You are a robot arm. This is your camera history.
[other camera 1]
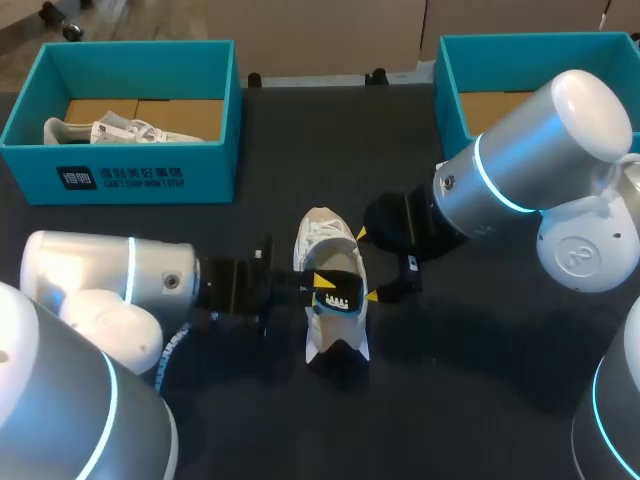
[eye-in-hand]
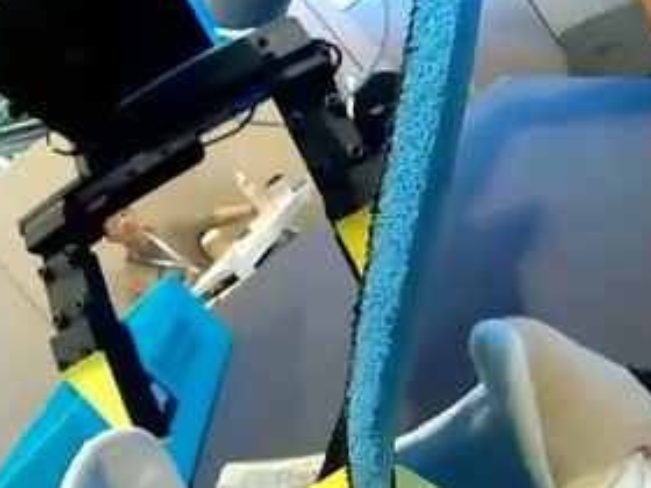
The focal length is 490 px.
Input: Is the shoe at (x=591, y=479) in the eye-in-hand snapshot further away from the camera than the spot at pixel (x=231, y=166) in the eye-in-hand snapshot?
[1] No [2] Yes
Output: 1
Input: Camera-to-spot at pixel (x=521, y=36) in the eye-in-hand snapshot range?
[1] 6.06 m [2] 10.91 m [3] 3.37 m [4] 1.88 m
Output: 4
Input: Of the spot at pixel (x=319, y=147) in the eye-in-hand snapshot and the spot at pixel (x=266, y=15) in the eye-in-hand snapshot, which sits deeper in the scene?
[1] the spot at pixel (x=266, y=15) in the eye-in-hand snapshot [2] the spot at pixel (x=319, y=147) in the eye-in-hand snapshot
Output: 1
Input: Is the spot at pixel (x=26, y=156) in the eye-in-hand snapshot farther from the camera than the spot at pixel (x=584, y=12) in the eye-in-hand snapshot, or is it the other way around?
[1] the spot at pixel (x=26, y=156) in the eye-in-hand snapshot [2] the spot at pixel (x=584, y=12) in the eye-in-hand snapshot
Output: 1
